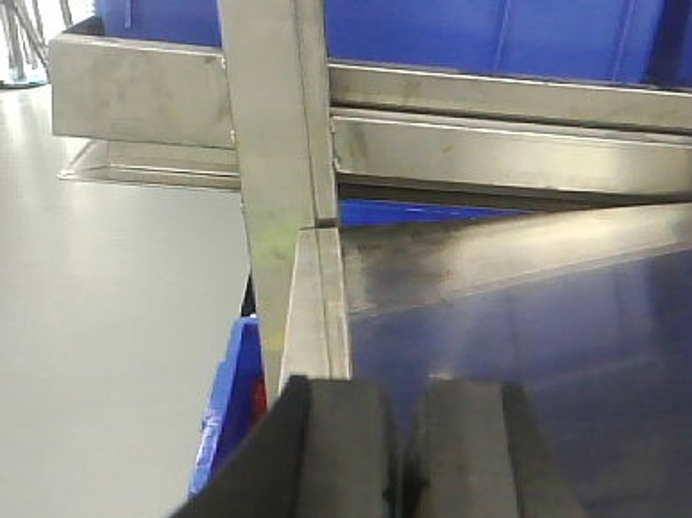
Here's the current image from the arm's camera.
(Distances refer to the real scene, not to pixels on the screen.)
(1) need distance the spot at (533, 217) to the spot at (274, 106)
Solution: Roughly 190 mm.
(2) need distance the spot at (54, 281) to the spot at (220, 115)
Solution: Roughly 1724 mm.
(3) need distance the spot at (111, 152) to the spot at (140, 459)
Solution: Roughly 959 mm.
(4) Looking at this photo, is the spot at (274, 106) or the spot at (140, 459) farther from where the picture was taken?
Solution: The spot at (140, 459).
(5) distance from camera to the spot at (220, 115)?
Solution: Roughly 611 mm.
(6) How far off is the spot at (111, 152) from whoever took this picture?
Solution: Roughly 652 mm.
